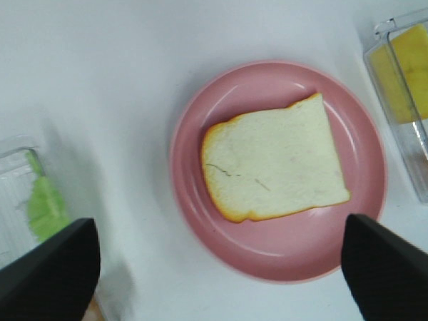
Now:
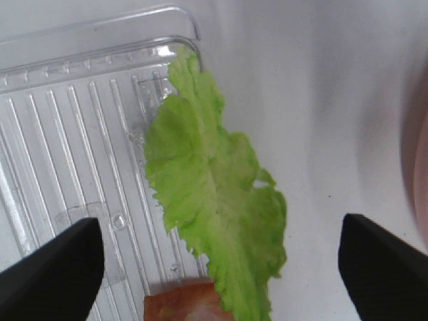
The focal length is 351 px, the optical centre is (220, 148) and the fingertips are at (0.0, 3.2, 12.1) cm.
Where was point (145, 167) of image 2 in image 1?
[30, 224]
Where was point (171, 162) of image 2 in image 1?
[42, 218]
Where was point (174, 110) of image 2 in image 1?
[41, 187]
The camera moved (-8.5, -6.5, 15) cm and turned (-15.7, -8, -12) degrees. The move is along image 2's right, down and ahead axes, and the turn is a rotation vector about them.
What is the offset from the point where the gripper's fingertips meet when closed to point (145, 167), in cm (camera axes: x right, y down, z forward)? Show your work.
Same point in image 1: (30, 224)
Lens distortion: small
Corrected for the turn = (30, 224) rotated by (15.7, 8, 12) degrees = (89, 92)
Disparity in y = 92 − 167 = -75 px
Pixels from centre = 92 − 148 = -56 px
Depth = (focal length × move down − pixels from centre × move ahead) / disparity = (351 × (-6.5) − (-56) × 15) / (-75) = (-2281.5 − (-840)) / (-75) = -1441.5 / (-75) = 19.2 cm
Right of the camera = (x − centre x) × depth / focal length = (145 − 220) × 19.2 / 351 = -4.1 cm
Down from the camera = (y − centre y) × depth / focal length = (167 − 148) × 19.2 / 351 = 1.0 cm
From the fingertips = (right, down, depth) − fingertips = (-4.1, 1.0, 19.2) − (0.0, 3.2, 12.1) = (-4.1, -2.2, 7.1) cm
Between the fingers? no
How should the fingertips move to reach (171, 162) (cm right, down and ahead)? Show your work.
Same point in image 1: (42, 218)
Lens distortion: small
Corrected for the turn = (42, 218) rotated by (15.7, 8, 12) degrees = (100, 89)
Disparity in y = 89 − 162 = -73 px
Pixels from centre = 89 − 148 = -59 px
Depth = (focal length × move down − pixels from centre × move ahead) / disparity = (351 × (-6.5) − (-59) × 15) / (-73) = (-2281.5 − (-885)) / (-73) = -1396.5 / (-73) = 19.1 cm
Right of the camera = (x − centre x) × depth / focal length = (171 − 220) × 19.1 / 351 = -2.7 cm
Down from the camera = (y − centre y) × depth / focal length = (162 − 148) × 19.1 / 351 = 0.8 cm
From the fingertips = (right, down, depth) − fingertips = (-2.7, 0.8, 19.1) − (0.0, 3.2, 12.1) = (-2.7, -2.4, 7.0) cm
Between the fingers? no
